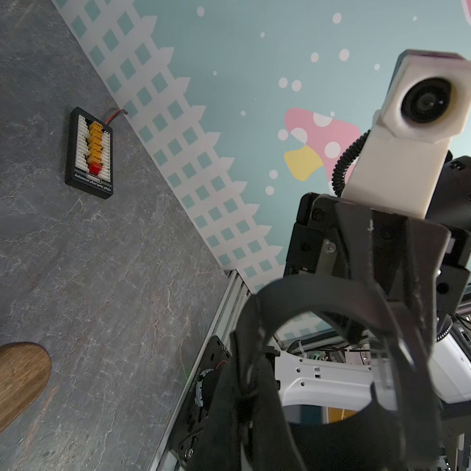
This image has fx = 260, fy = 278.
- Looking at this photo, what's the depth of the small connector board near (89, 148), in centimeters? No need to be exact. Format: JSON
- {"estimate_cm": 44}
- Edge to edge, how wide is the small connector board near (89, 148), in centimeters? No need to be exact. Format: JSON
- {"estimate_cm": 7}
